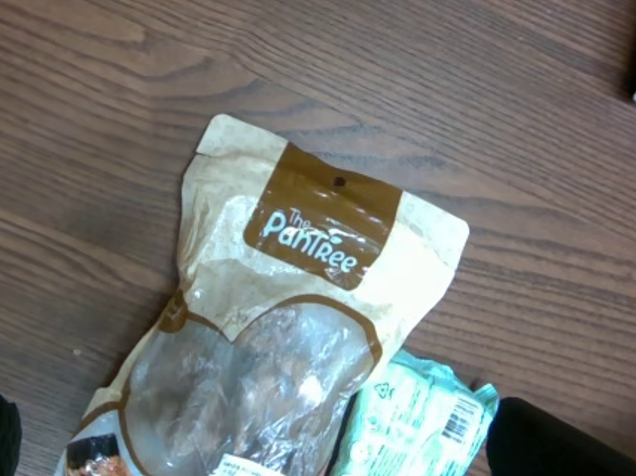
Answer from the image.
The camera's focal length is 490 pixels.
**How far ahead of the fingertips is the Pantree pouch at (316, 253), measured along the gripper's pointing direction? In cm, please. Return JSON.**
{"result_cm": 15.4}

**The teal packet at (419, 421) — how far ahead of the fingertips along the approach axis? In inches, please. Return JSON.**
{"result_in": 5.1}

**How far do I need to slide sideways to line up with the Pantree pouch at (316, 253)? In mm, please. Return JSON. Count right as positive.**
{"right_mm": 36}

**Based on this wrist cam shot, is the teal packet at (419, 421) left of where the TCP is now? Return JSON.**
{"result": false}

